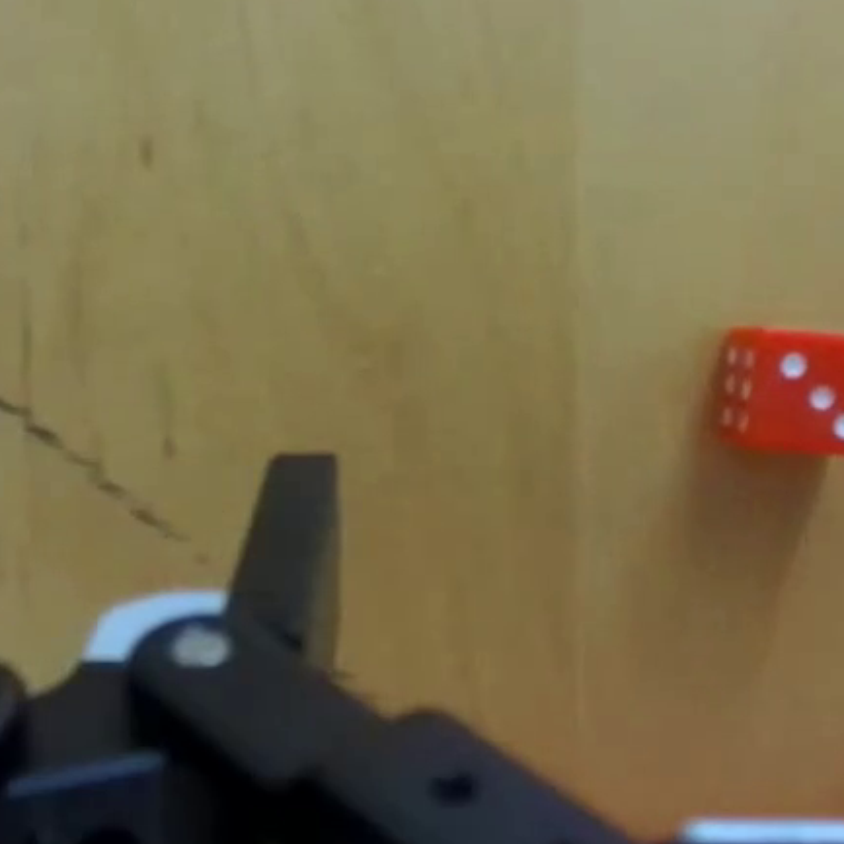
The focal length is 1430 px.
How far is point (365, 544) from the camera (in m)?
0.183
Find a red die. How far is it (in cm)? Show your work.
Pixel: (800, 379)
Opposite edges: (793, 453), (802, 333)
Apparent size = sqrt((802 - 793)^2 + (453 - 333)^2) = 120 px
True size: about 1.5 cm
Depth = focal length * true size / apparent size = 1430 * 1.5 / 120 = 17.9 cm
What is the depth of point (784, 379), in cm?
17.5
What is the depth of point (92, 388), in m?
0.180
